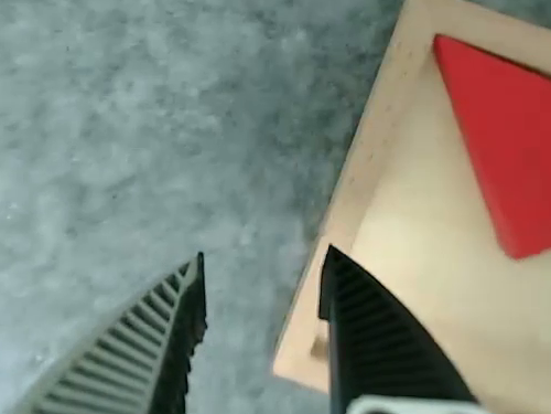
For this image, is the red triangle seen at <528, 145> less than 31 cm away from the camera? (Y/N)

Y.

Please tell me the depth of pixel <54, 1> as seen from the camera. No need to be exact. Reply in plain English.

It's about 15 cm away.

Tell me the distance from the viewpoint to pixel <235, 388>. No need to be exact. Reply in plain English.

17 cm or so.

Work out how far pixel <14, 237> is from the camera's viewpoint. No need to be exact. Reply in plain English.

The depth is 16 cm.

From the camera's point of view, is pixel <326, 216> more than 20 cm away? (Y/N)

N.

